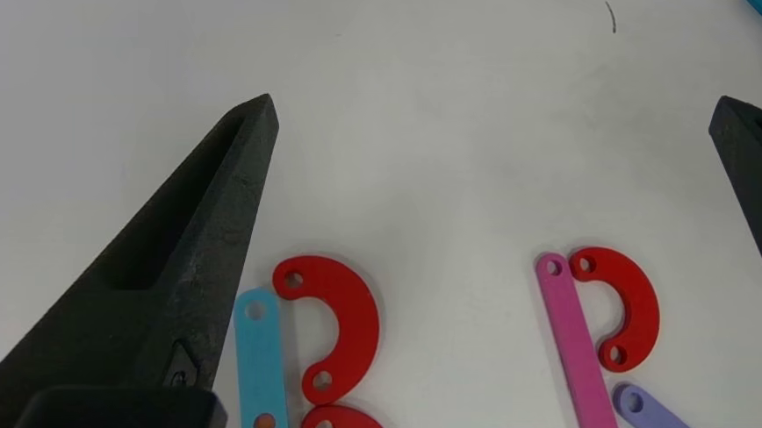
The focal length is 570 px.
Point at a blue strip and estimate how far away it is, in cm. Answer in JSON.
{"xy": [255, 303], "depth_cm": 27.2}
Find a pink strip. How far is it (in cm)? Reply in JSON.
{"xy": [551, 267], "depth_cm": 32.1}
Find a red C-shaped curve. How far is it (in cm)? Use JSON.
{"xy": [310, 275], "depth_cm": 28.5}
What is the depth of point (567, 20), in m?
0.40
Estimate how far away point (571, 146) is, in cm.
35.8
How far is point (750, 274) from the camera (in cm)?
34.9
